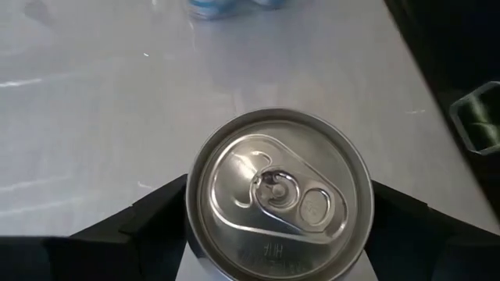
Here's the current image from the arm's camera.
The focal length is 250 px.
Prompt: Is 15 millimetres more than the distance from the fingertips to the can at (280, 191)? Reply YES or NO.
Response: NO

